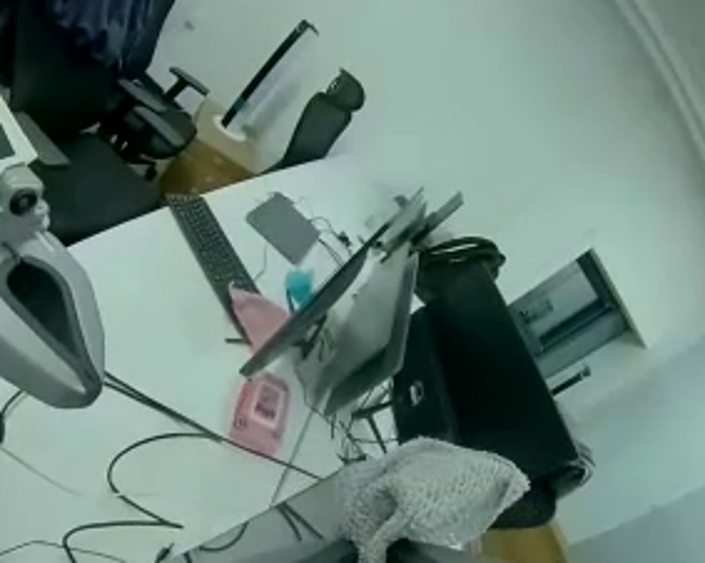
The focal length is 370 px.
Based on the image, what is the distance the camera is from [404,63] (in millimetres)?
2499

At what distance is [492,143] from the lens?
2574 millimetres

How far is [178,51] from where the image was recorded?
2715 millimetres

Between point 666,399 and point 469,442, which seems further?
point 666,399

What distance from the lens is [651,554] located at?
1.500 m

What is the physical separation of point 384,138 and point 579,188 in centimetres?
146.5

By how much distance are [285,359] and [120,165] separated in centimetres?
112.5

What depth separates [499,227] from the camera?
2773mm

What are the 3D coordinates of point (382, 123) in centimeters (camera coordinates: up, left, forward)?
(113.9, -20.2, 267.4)

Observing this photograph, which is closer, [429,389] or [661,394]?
[429,389]

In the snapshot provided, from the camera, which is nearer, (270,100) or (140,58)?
(140,58)

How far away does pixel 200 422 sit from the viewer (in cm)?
61.4

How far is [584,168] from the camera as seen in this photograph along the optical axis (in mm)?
2480

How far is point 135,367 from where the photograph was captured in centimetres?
59.5

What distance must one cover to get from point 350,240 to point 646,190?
237.4 centimetres

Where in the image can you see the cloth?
(417, 484)

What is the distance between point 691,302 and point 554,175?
5.628ft

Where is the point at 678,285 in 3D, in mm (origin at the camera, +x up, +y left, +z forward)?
(88, -2737, 2560)
